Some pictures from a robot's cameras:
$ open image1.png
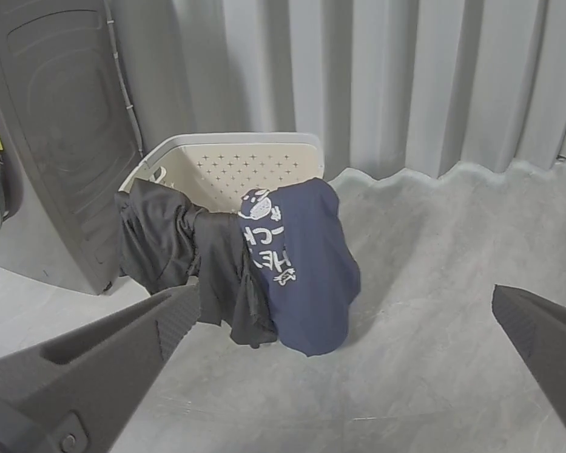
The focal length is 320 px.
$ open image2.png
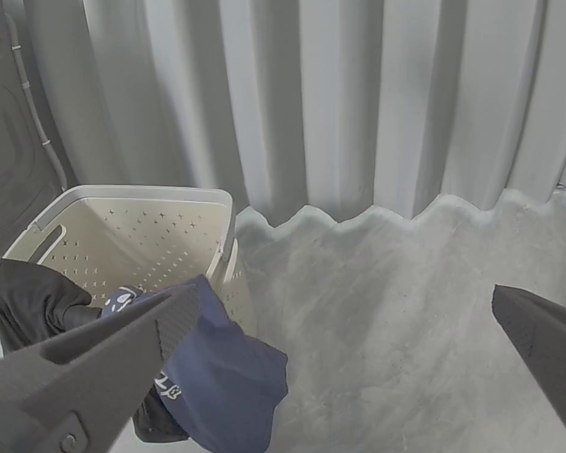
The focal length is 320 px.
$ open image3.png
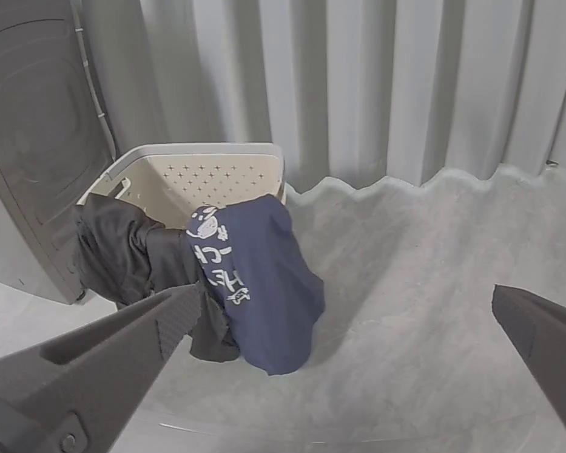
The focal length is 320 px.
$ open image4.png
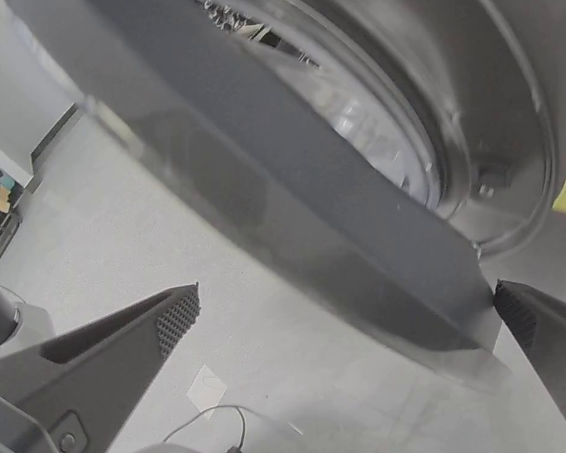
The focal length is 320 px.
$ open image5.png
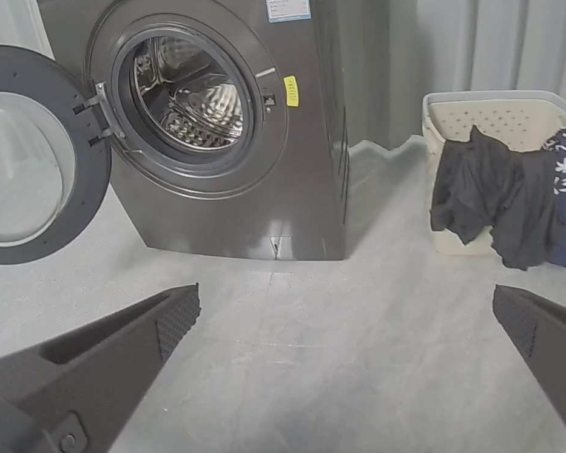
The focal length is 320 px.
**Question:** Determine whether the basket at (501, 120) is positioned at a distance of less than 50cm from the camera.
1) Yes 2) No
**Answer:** 2

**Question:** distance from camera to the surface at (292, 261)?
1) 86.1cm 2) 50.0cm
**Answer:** 1

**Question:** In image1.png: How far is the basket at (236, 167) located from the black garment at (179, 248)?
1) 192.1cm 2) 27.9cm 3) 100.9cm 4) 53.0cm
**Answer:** 2

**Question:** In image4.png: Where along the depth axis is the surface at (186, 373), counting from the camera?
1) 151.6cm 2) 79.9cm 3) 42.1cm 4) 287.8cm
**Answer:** 2

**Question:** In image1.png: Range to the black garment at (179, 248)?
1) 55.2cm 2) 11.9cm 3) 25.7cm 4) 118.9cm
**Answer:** 1

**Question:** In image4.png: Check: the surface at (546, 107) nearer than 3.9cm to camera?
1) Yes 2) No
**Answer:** 2

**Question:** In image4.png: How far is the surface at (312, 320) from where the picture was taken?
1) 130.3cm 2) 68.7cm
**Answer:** 2

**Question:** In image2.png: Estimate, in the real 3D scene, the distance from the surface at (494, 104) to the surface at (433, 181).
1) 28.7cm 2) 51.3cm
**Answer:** 1

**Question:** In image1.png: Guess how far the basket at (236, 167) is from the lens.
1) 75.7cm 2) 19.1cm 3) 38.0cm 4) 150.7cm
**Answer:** 1

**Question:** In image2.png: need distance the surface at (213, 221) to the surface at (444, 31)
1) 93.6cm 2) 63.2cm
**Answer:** 2

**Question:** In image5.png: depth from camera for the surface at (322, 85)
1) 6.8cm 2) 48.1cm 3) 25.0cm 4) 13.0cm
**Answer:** 2

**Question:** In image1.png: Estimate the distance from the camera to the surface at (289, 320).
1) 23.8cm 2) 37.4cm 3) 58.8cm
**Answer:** 3

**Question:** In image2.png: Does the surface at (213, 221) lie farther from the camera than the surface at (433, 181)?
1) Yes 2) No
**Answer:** 2

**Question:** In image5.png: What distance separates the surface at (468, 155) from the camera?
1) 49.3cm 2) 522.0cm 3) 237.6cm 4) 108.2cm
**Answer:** 1

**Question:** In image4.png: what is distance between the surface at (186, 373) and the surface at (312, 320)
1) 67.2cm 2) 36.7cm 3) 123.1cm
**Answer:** 2

